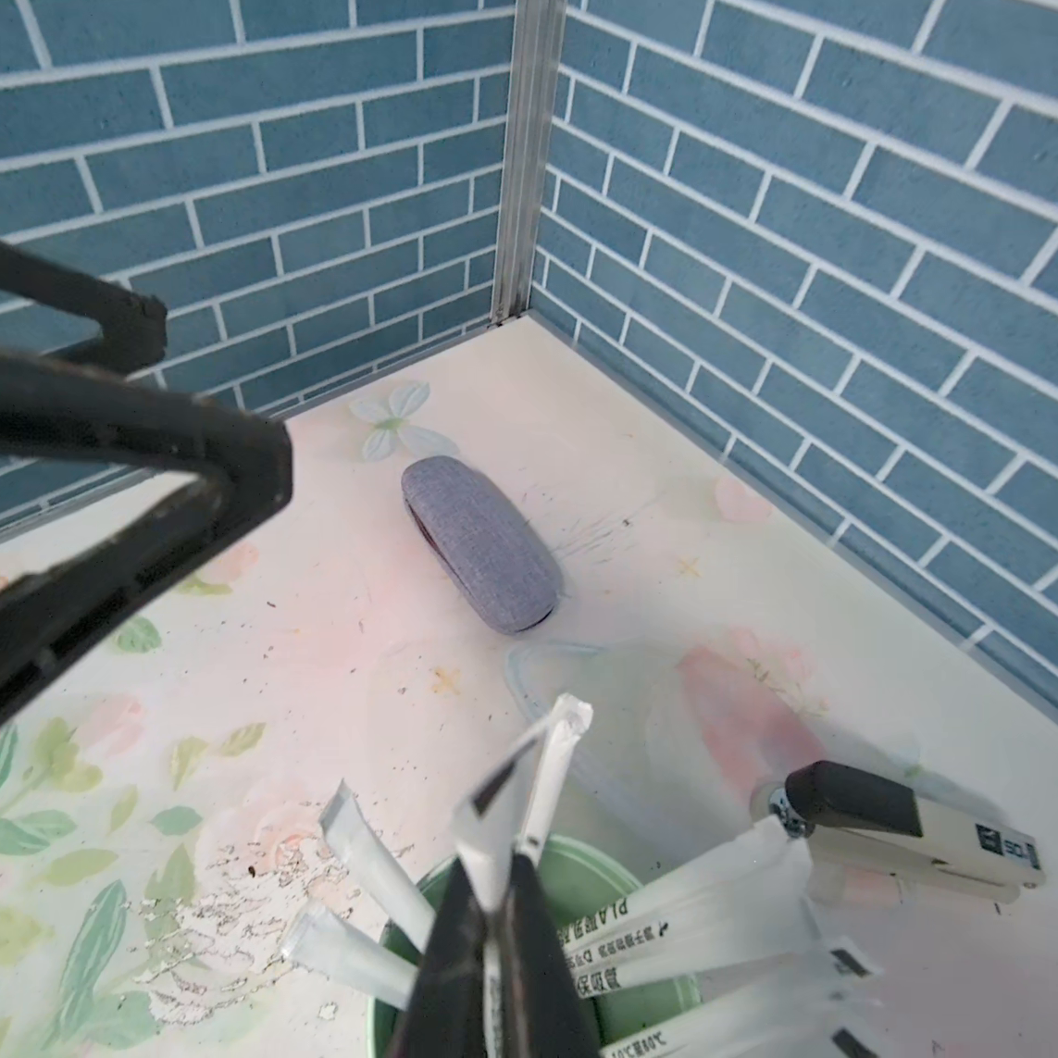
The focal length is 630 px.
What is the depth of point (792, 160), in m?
0.469
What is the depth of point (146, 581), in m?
0.095
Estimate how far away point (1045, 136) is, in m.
0.369
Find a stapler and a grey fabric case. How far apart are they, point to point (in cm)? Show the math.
Stapler: pixel (865, 824), depth ~ 34.7 cm
Grey fabric case: pixel (495, 558), depth ~ 45.4 cm
Offset across the image ~ 24.1 cm
Depth offset = 45.4 - 34.7 = 10.7 cm
Total distance = sqrt(offset across the image**2 + depth offset**2) = sqrt(24.1**2 + 10.7**2) = 26.4 cm
